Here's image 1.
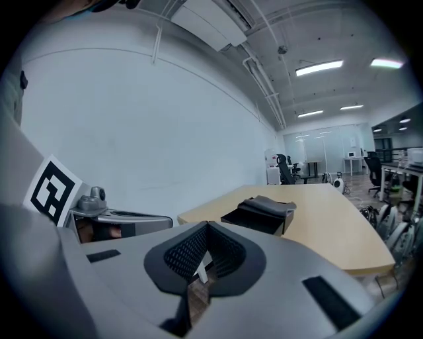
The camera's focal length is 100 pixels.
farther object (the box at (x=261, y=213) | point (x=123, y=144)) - point (x=123, y=144)
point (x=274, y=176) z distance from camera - 202.3 centimetres
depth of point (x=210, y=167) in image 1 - 93.0 centimetres
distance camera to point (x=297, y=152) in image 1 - 342.0 centimetres
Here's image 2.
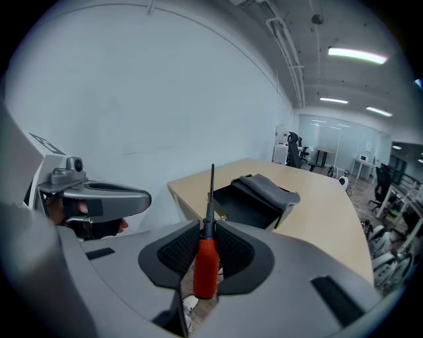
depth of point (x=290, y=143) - 119.2 centimetres
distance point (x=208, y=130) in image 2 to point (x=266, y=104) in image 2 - 129.9 centimetres
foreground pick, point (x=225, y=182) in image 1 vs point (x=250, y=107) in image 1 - point (x=225, y=182) in image 1
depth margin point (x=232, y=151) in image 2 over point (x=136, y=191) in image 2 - 91.1 centimetres
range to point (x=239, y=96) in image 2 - 90.5 centimetres
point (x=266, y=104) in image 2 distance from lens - 133.6 centimetres
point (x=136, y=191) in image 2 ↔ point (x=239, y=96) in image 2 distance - 120.4 centimetres
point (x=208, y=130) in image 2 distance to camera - 76.3 centimetres
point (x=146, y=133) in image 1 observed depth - 55.0 centimetres
